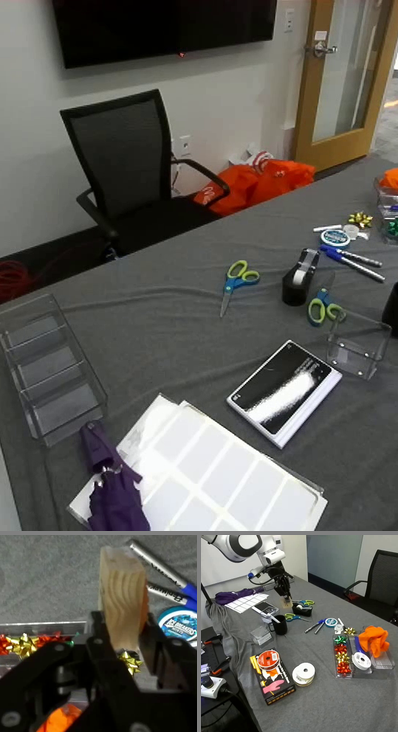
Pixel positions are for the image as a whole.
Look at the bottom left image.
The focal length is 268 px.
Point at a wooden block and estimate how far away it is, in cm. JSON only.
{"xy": [123, 596], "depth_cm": 15.4}
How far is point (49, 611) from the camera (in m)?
0.508
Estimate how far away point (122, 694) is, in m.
0.084
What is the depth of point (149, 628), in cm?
15.3
